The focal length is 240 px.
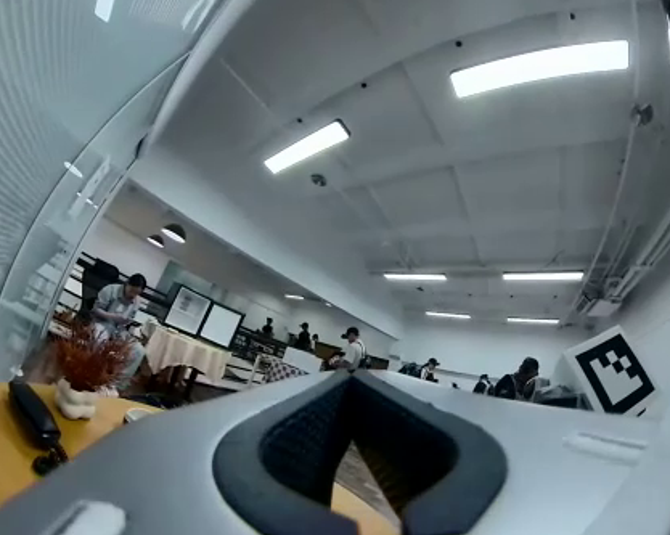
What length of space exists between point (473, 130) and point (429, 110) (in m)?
0.595

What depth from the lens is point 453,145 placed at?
8.724 ft

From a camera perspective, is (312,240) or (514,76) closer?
(514,76)

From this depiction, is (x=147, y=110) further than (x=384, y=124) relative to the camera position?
No

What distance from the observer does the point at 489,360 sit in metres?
5.675

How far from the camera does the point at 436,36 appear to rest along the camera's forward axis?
1544 mm

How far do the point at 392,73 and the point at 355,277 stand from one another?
4.738 metres

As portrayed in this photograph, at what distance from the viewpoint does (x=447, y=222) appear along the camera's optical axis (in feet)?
13.194

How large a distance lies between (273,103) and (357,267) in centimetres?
430.7

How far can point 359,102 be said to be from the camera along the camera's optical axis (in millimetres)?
2550

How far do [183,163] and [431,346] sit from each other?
7.226 meters

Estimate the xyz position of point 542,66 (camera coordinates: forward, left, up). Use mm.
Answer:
(921, -1298, 1273)

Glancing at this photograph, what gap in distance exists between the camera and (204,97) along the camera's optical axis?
284.7 centimetres

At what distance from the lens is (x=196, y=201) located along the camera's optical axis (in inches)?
128.31

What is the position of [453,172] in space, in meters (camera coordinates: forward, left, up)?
(3.051, -1.686, 1.351)

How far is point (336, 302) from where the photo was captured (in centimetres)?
565.3

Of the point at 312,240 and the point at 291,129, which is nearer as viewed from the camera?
the point at 291,129

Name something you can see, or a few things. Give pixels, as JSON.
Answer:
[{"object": "telephone", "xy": [29, 423]}]
